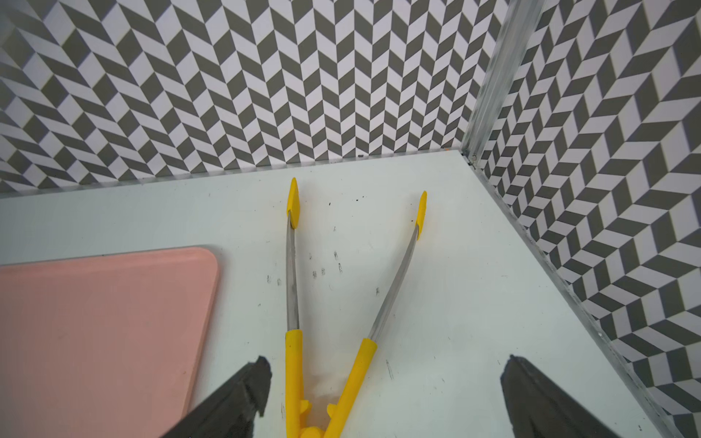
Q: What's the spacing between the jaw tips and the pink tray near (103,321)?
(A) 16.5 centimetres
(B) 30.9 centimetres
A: (B)
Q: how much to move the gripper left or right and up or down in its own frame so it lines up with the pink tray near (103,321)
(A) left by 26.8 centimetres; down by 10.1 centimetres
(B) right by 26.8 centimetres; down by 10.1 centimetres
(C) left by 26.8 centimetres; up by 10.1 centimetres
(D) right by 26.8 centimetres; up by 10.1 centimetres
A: (A)
